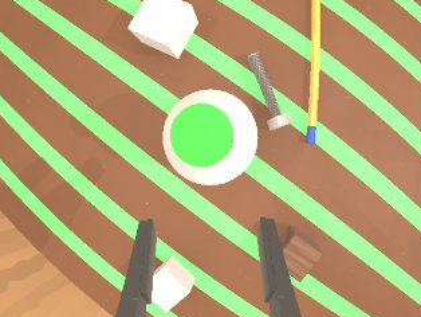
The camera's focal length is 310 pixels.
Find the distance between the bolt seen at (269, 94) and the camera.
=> The bolt seen at (269, 94) sits 0.242 metres from the camera.
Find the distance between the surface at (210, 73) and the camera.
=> The surface at (210, 73) sits 0.259 metres from the camera.
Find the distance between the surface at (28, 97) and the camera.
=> The surface at (28, 97) sits 0.279 metres from the camera.
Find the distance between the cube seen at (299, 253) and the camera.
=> The cube seen at (299, 253) sits 0.227 metres from the camera.
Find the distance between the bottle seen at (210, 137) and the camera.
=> The bottle seen at (210, 137) sits 0.145 metres from the camera.
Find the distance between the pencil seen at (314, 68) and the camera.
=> The pencil seen at (314, 68) sits 0.242 metres from the camera.
